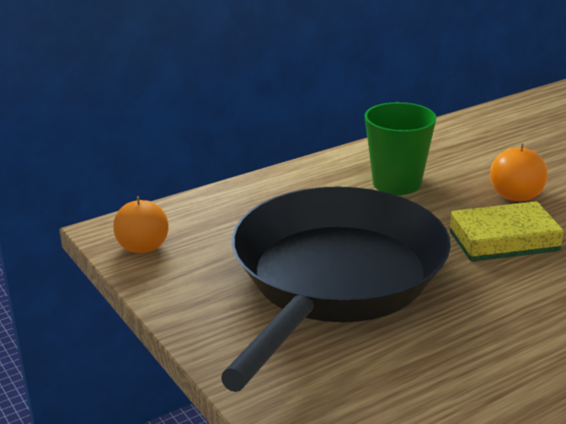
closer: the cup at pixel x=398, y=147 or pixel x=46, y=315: The cup at pixel x=398, y=147.
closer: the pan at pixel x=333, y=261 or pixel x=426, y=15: The pan at pixel x=333, y=261.
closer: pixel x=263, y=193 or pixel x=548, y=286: Pixel x=548, y=286.
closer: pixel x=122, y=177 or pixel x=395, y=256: Pixel x=395, y=256.
